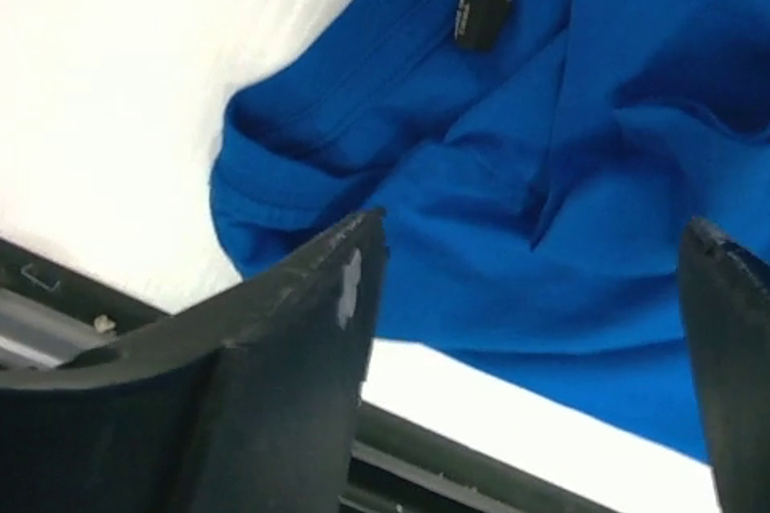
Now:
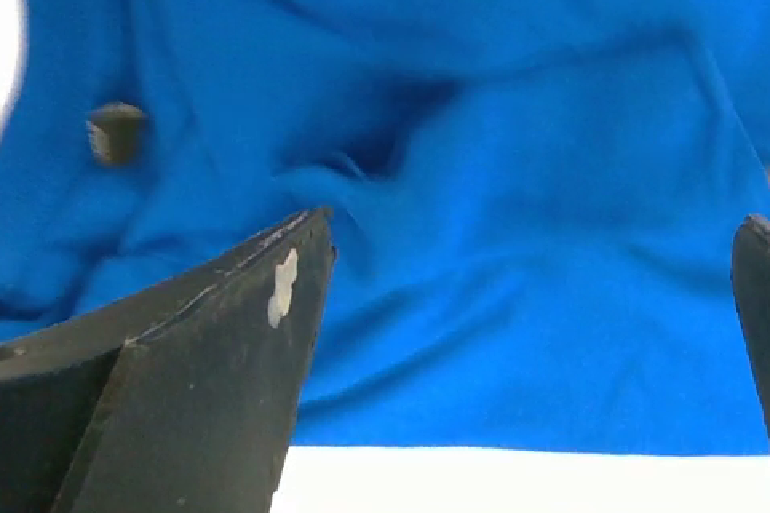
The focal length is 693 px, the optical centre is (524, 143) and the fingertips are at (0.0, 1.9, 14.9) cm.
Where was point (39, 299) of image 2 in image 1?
[350, 159]
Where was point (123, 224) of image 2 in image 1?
[456, 111]
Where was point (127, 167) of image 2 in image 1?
[481, 54]
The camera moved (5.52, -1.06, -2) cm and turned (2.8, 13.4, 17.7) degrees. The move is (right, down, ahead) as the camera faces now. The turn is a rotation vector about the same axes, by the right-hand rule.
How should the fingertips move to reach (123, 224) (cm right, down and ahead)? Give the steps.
Same point in image 1: (456, 111)
Lens distortion: small
Without the rotation = (456, 111) rotated by (-2.8, -13.4, -17.7) degrees = (286, 193)
Parallax in x = 286 − 123 = 163 px
Pixels from centre = 286 − 524 = -238 px
Depth = (focal length × move right − pixels from centre × move ahead) / parallax = (693 × 5.52 − (-238) × (-2)) / 163 = (3825.36 − 476) / 163 = 3349.36 / 163 = 20.5 cm
Right of the camera = (x − centre x) × depth / focal length = (123 − 524) × 20.5 / 693 = -11.9 cm
Down from the camera = (y − centre y) × depth / focal length = (224 − 143) × 20.5 / 693 = 2.4 cm
From the fingertips = (right, down, depth) − fingertips = (-11.9, 2.4, 20.5) − (0.0, 1.9, 14.9) = (-11.9, 0.5, 5.6) cm
Between the fingers? no
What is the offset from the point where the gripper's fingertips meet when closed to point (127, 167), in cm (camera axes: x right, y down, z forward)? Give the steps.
Same point in image 1: (481, 54)
Lens distortion: small
Without the rotation = (481, 54) rotated by (-2.8, -13.4, -17.7) degrees = (295, 128)
Parallax in x = 295 − 127 = 168 px
Pixels from centre = 295 − 524 = -229 px
Depth = (focal length × move right − pixels from centre × move ahead) / parallax = (693 × 5.52 − (-229) × (-2)) / 168 = (3825.36 − 458) / 168 = 3367.36 / 168 = 20.0 cm
Right of the camera ≈ -11.6 cm
Down from the camera ≈ 0.7 cm
From the fingertips = (right, down, depth) − fingertips = (-11.6, 0.7, 20.0) − (0.0, 1.9, 14.9) = (-11.6, -1.2, 5.1) cm
Between the fingers? no
